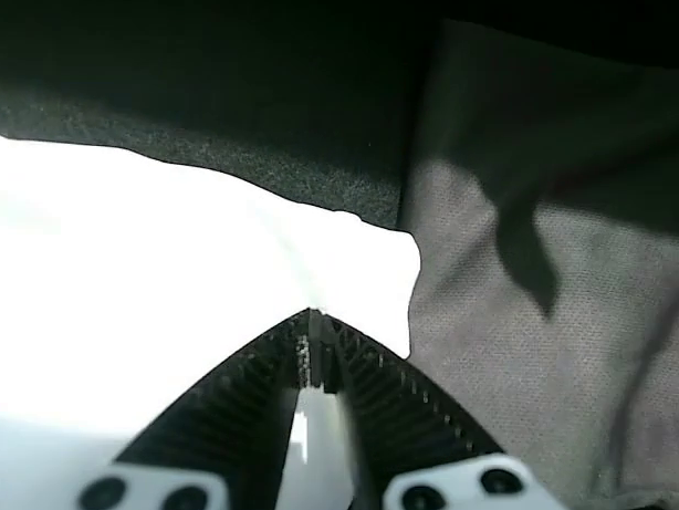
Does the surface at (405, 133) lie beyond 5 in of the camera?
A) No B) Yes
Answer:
B)
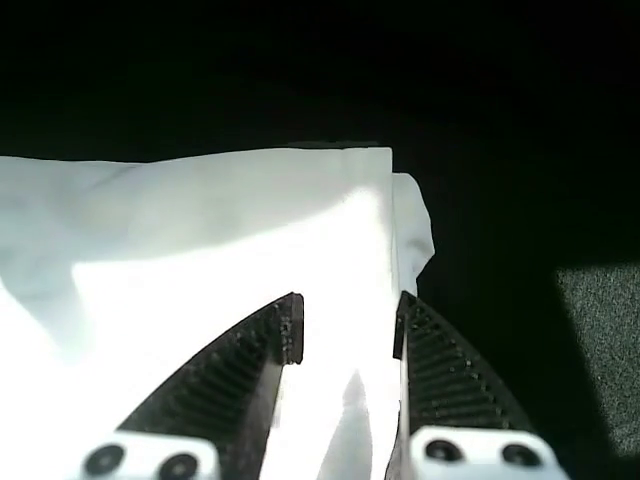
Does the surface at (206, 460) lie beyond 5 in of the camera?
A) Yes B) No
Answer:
B)
